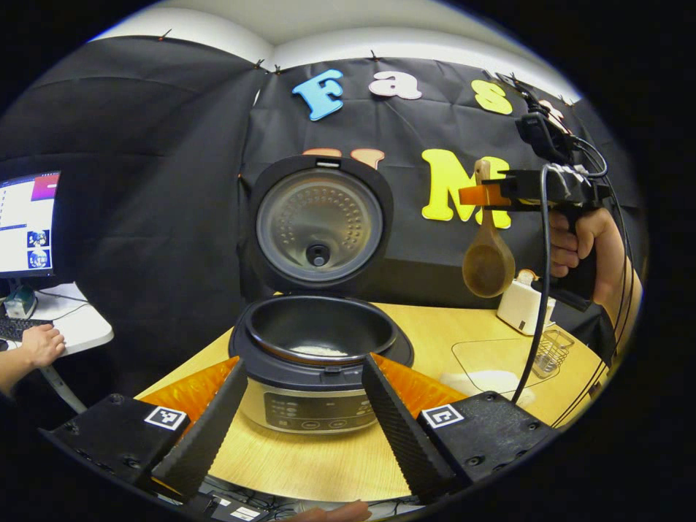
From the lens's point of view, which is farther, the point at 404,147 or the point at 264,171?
the point at 404,147

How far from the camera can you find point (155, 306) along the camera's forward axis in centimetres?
60.1

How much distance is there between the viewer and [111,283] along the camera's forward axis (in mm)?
457

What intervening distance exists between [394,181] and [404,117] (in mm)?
307

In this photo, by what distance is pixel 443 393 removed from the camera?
0.087 meters

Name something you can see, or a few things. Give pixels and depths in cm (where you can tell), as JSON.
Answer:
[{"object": "white toaster", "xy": [520, 304]}, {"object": "wooden spoon", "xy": [488, 263]}, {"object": "wire chopstick holder", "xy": [552, 352]}, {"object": "monitor", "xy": [10, 225]}, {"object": "rice cooker", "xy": [310, 393], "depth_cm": 16.4}]

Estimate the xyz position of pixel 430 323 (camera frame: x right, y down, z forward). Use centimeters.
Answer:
(24.6, 20.0, 62.6)

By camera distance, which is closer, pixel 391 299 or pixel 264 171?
pixel 264 171

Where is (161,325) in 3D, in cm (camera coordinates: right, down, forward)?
(-67.5, 27.5, 61.8)

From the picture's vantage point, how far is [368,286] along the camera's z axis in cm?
79.1

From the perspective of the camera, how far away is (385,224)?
0.344 m

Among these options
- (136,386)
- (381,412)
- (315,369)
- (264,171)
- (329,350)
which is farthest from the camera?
(136,386)

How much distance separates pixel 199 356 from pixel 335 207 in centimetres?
38.1

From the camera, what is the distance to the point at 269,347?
203 mm

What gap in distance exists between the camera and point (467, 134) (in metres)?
0.631

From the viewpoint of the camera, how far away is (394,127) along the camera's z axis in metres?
0.711

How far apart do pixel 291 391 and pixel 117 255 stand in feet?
2.537

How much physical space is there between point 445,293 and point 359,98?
905mm
